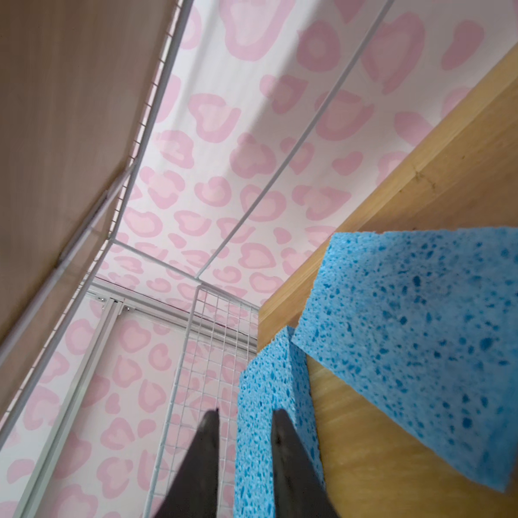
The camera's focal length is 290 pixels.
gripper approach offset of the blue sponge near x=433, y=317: 1.2 inches
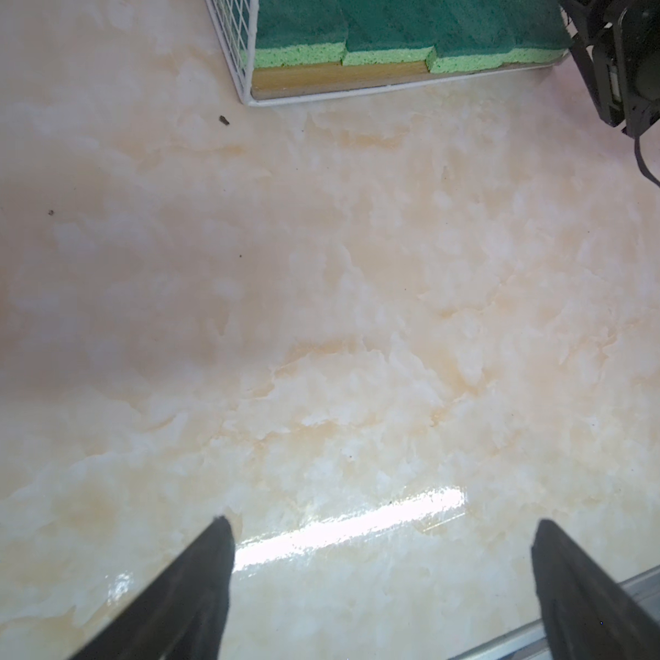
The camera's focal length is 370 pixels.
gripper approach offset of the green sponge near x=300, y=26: 8.5 inches
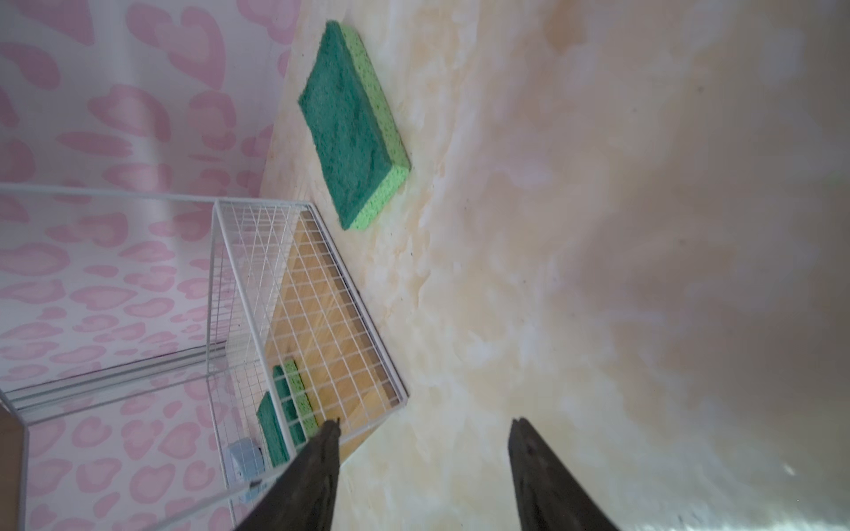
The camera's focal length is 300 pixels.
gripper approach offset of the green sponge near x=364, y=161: 5.4 inches
